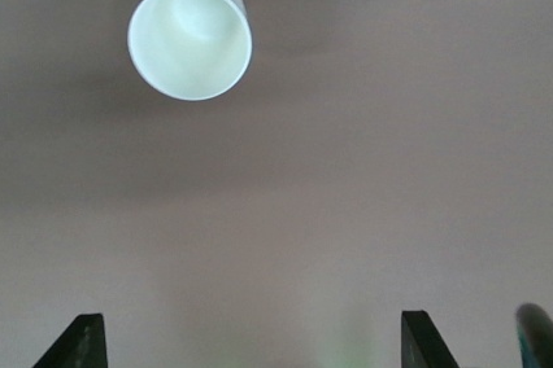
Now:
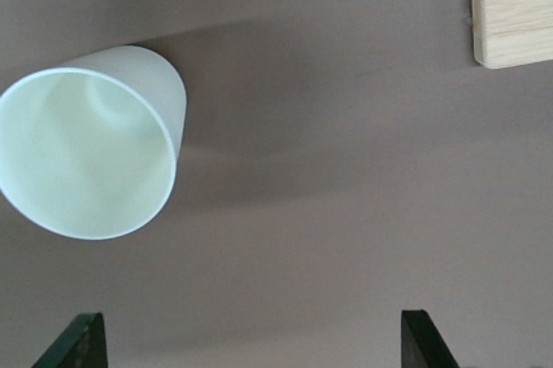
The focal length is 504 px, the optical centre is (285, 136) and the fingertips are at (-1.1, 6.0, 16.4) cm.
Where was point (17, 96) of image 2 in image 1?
[150, 3]
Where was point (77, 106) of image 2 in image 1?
[168, 17]
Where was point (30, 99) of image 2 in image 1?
[153, 6]
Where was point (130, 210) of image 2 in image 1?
[211, 83]
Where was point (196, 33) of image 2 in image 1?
out of view
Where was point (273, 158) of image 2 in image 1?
[304, 59]
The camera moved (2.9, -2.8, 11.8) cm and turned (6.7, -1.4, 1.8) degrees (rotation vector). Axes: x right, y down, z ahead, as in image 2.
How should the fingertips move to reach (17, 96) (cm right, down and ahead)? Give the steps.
Match in image 1: (150, 3)
Lens distortion: small
Without the rotation = (150, 3) rotated by (-6.7, 1.4, -1.8) degrees = (163, 69)
Parallax in x = 163 - 17 = 146 px
Pixels from centre = 163 - 285 = -122 px
Depth = (focal length · move right - pixels from centre · move ahead) / parallax = (504 · 2.9 - (-122) · 11.8) / 146 = (1461.6 - (-1439.6)) / 146 = 2901.2 / 146 = 19.9 cm
Right of the camera = (x - centre x) · depth / focal length = (17 - 285) · 19.9 / 504 = -10.6 cm
Down from the camera = (y - centre y) · depth / focal length = (96 - 136) · 19.9 / 504 = -1.6 cm
From the fingertips = (right, down, depth) - fingertips = (-10.6, -1.6, 19.9) - (-1.1, 6.0, 16.4) = (-9.5, -7.6, 3.5) cm
Would the fingertips close on that exact spot? no
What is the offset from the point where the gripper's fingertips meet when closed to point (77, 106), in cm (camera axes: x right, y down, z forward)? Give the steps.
Match in image 1: (168, 17)
Lens distortion: small
Without the rotation = (168, 17) rotated by (-6.7, 1.4, -1.8) degrees = (180, 82)
Parallax in x = 180 - 77 = 103 px
Pixels from centre = 180 - 285 = -105 px
Depth = (focal length · move right - pixels from centre · move ahead) / parallax = (504 · 2.9 - (-105) · 11.8) / 103 = (1461.6 - (-1239)) / 103 = 2700.6 / 103 = 26.2 cm
Right of the camera = (x - centre x) · depth / focal length = (77 - 285) · 26.2 / 504 = -10.8 cm
Down from the camera = (y - centre y) · depth / focal length = (106 - 136) · 26.2 / 504 = -1.6 cm
From the fingertips = (right, down, depth) - fingertips = (-10.8, -1.6, 26.2) - (-1.1, 6.0, 16.4) = (-9.7, -7.6, 9.8) cm
Would the fingertips close on that exact spot? no
